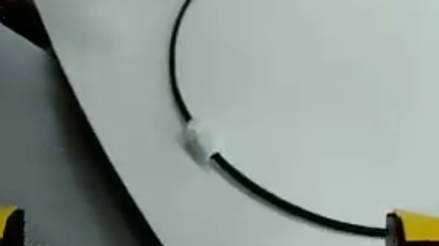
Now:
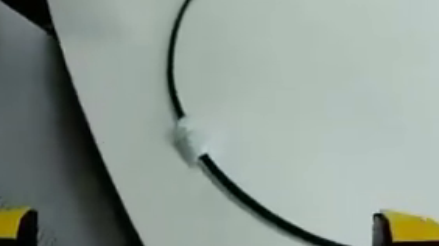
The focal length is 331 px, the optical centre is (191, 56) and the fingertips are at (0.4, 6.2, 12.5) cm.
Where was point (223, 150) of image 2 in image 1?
[229, 148]
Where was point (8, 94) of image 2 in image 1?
[11, 109]
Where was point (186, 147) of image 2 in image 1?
[197, 149]
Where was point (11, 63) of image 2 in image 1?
[10, 82]
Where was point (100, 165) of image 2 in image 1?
[110, 173]
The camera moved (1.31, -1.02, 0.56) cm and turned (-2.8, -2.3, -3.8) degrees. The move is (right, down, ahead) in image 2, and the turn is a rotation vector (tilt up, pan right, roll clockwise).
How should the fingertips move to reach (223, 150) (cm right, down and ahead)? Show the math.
Same point in image 1: (229, 148)
Lens distortion: small
Corrected for the turn = (229, 148) rotated by (2.8, 2.3, 3.8) degrees = (236, 134)
Parallax in y = 134 - 150 = -16 px
Pixels from centre = 134 - 56 = 78 px
Depth = (focal length · move down - pixels from centre · move ahead) / parallax = (331 · (-1.02) - 78 · 0.56) / (-16) = (-337.62 - 43.68) / (-16) = -381.3 / (-16) = 23.8 cm
Right of the camera ≈ 2.3 cm
Down from the camera ≈ 7.0 cm
From the fingertips = (right, down, depth) - fingertips = (2.3, 7.0, 23.8) - (0.4, 6.2, 12.5) = (1.9, 0.8, 11.3) cm
Between the fingers? no
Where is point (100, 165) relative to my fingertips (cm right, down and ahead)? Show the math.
Same point in image 1: (110, 173)
Lens distortion: large, but it has little effect on this depth
Corrected for the turn = (110, 173) rotated by (2.8, 2.3, 3.8) degrees = (118, 149)
Parallax in x = 118 - 100 = 18 px
Pixels from centre = 118 - 191 = -73 px
Depth = (focal length · move right - pixels from centre · move ahead) / parallax = (331 · 1.31 - (-73) · 0.56) / 18 = (433.61 - (-40.88)) / 18 = 474.49 / 18 = 26.4 cm
Right of the camera ≈ -7.8 cm
Down from the camera ≈ 9.3 cm
From the fingertips = (right, down, depth) - fingertips = (-7.8, 9.3, 26.4) - (0.4, 6.2, 12.5) = (-8.2, 3.1, 13.9) cm
Between the fingers? no
